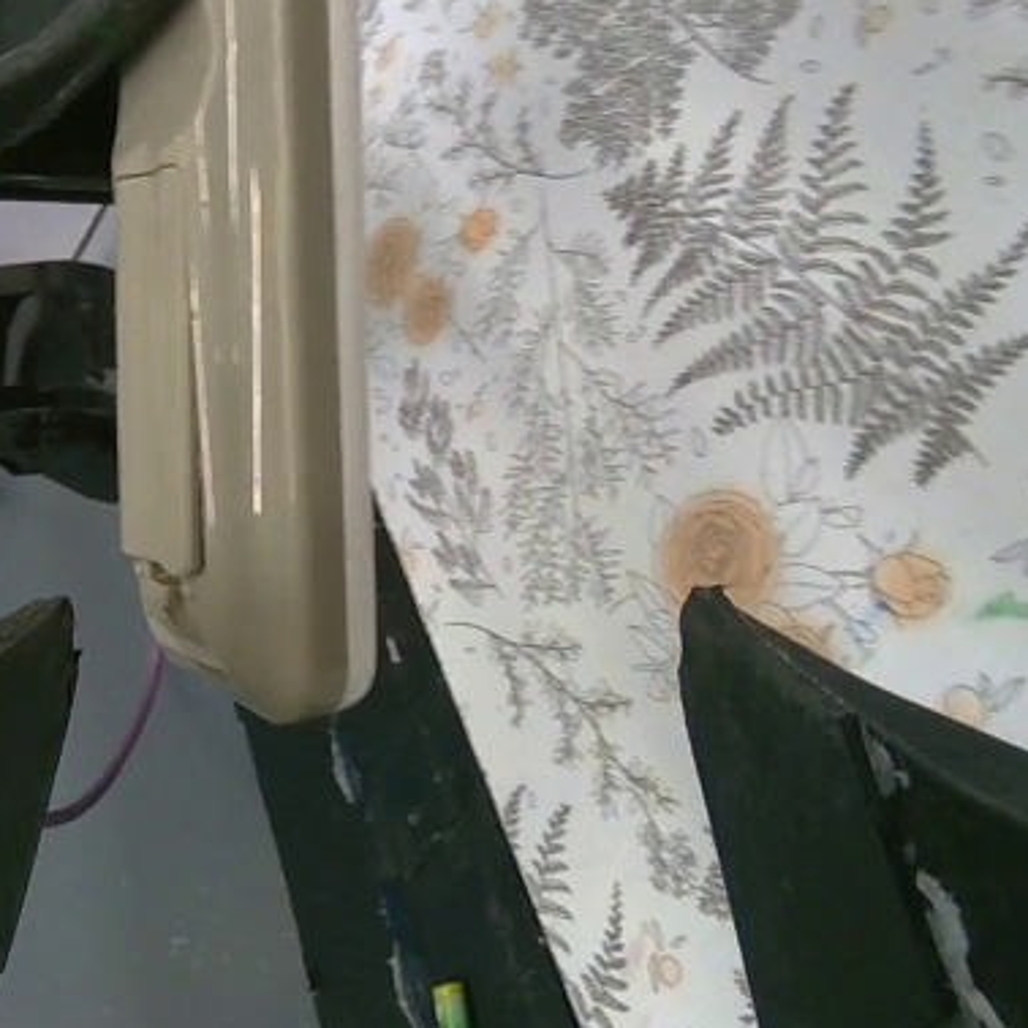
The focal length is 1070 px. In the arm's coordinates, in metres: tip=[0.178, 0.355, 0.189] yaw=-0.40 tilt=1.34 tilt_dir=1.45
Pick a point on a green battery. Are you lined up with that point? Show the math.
Green battery: at (450, 996)
Spot straight below the gripper: (377, 622)
Error right in the image ≈ -0.172 m, ignoring height (the point only appears right of the landing spot because of the viewpoint)
Error up in the image ≈ -0.075 m
Image right, in the arm's axes = (cos(yaw), sin(yaw)) = (cos(-0.40), sin(-0.40)) = (0.921, -0.389)
Image up, in the arm's axes = (-sin(yaw), cos(yaw)) = (0.389, 0.921)
Move = error right × image right + error up × image up = -0.172 × (0.921, -0.389) + (-0.075) × (0.389, 0.921) = (-0.188, -0.002) m
Target = tip + move = (0.178, 0.355) + (-0.188, -0.002) = (-0.010, 0.353) m
Length of the move = √((-0.188)² + (-0.002)²) = 0.188 m
Lined up (within 0.02 m)? 0.188 ≥ 0.02, so no
